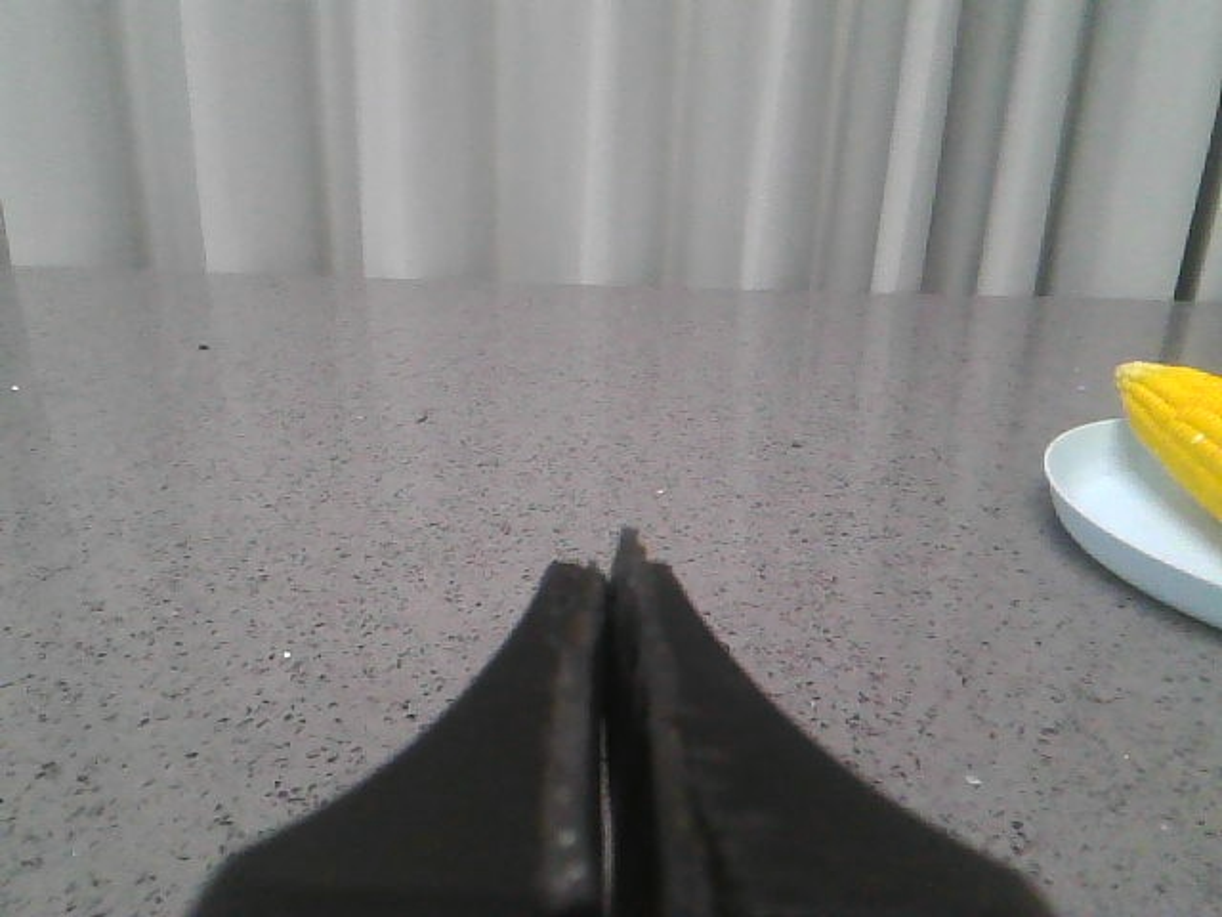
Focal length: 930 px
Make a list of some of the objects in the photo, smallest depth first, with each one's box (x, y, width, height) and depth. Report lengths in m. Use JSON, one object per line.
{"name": "yellow corn", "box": [1115, 361, 107, 161], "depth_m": 0.379}
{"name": "white plate", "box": [1044, 420, 178, 209], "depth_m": 0.390}

